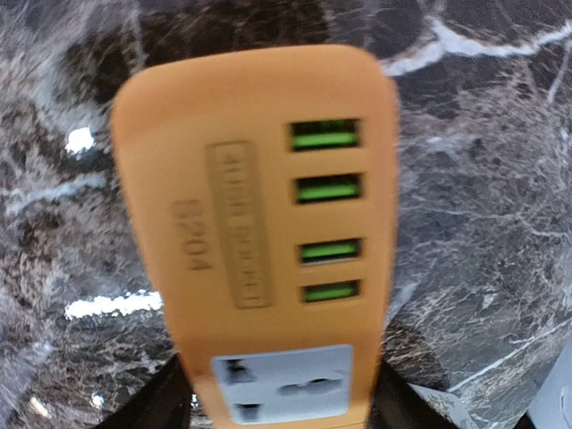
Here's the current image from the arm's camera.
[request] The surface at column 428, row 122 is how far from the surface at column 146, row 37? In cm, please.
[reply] 8.2 cm.
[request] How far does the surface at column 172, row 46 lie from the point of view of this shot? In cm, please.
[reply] 6.8 cm.
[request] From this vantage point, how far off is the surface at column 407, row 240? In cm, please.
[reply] 9.3 cm.
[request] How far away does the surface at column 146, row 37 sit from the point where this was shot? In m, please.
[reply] 0.066 m.
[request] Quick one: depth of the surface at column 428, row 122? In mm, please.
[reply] 79 mm.
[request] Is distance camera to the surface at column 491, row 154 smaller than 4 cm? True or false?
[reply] False.
